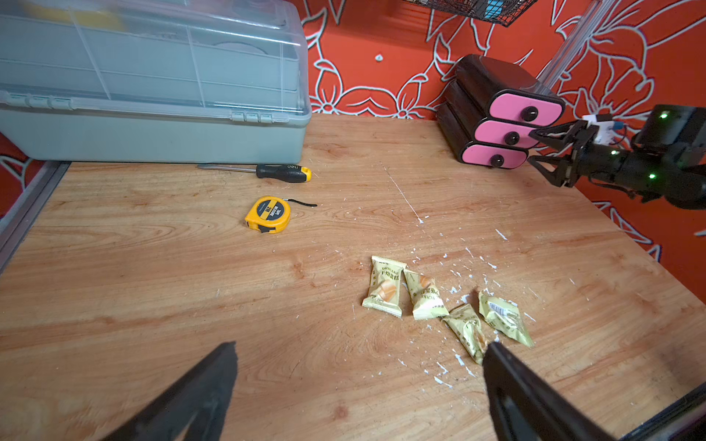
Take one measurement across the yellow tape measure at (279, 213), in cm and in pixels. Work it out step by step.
True size: about 5.5 cm
Edges: (277, 232), (282, 199)
Size in pixels = sqrt((282 - 277)^2 + (232 - 199)^2) = 33 px
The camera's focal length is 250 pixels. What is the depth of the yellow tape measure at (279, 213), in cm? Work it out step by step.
Depth = focal length * true size / size in pixels = 250 * 5.5 / 33 = 41.7 cm
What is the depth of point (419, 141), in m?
0.662
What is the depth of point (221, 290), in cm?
31.4
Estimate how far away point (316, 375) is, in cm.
27.8
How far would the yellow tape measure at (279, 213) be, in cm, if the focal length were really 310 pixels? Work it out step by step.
Depth = focal length * true size / size in pixels = 310 * 5.5 / 33 = 51.7 cm
